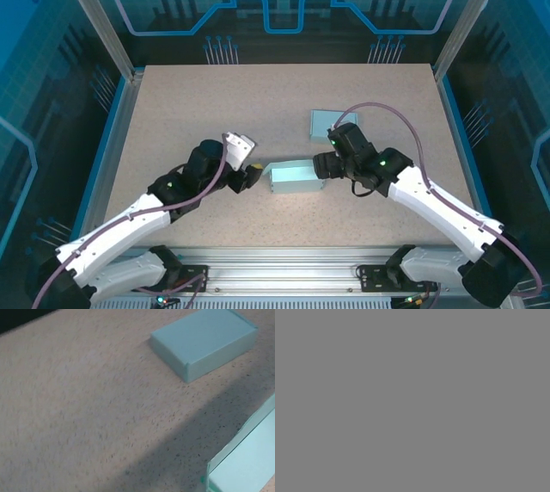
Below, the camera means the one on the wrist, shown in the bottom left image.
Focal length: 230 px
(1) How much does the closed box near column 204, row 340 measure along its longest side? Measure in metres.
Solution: Roughly 0.162 m
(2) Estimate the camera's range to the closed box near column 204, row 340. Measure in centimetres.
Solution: Roughly 36.9 cm
